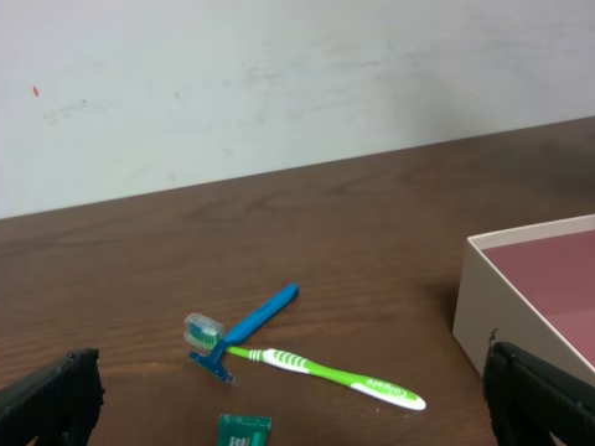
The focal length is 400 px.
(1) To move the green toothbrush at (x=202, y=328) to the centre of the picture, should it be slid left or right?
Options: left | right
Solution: right
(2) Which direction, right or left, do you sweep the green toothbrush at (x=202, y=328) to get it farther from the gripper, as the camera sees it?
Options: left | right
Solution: left
